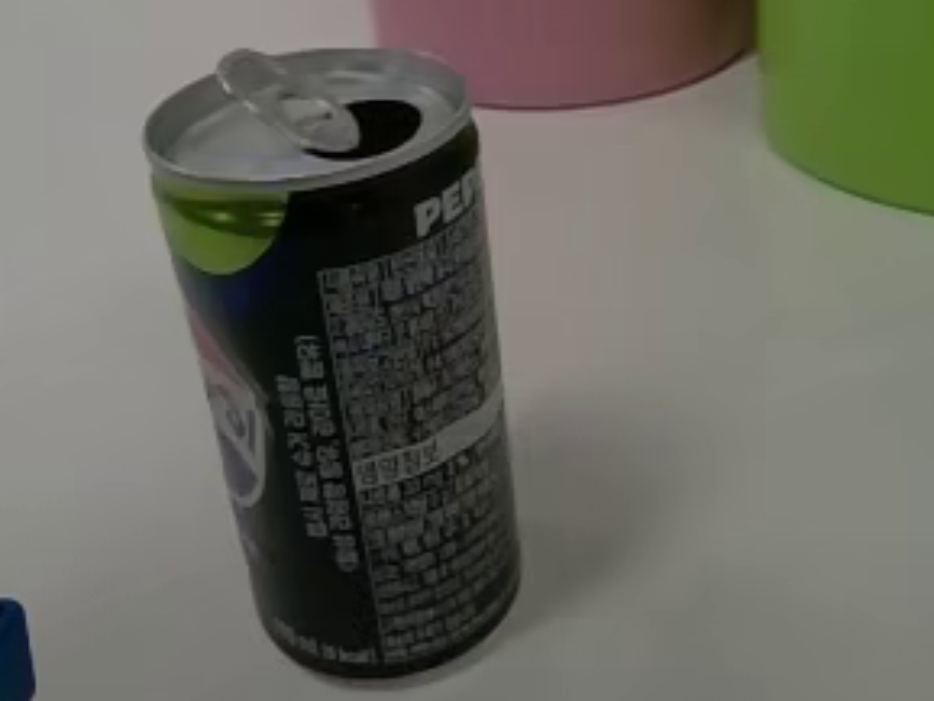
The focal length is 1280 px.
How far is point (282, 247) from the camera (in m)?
0.184
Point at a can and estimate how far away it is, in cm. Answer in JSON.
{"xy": [331, 266], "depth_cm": 18.6}
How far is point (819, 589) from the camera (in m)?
0.240
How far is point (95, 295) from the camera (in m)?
0.360
